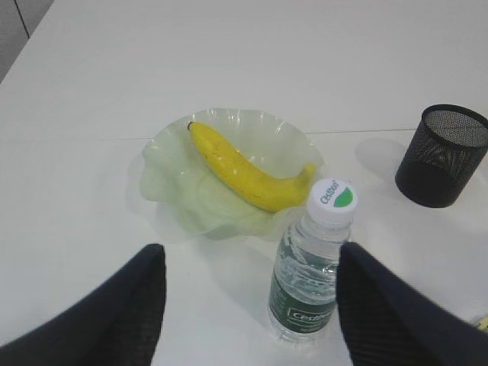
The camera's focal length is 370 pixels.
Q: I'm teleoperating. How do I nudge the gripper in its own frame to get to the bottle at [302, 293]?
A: Using the gripper's own axes, the move from the fingertips to the bottle at [302, 293] is 0.041 meters to the right, 0.119 meters down and 0.134 meters forward.
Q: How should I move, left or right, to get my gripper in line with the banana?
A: Horizontally, the banana is offset from the gripper to the right.
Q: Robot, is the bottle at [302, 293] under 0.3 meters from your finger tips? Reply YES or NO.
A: YES
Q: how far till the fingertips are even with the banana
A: The remaining forward travel before the fingers are even with the banana is 0.292 meters.
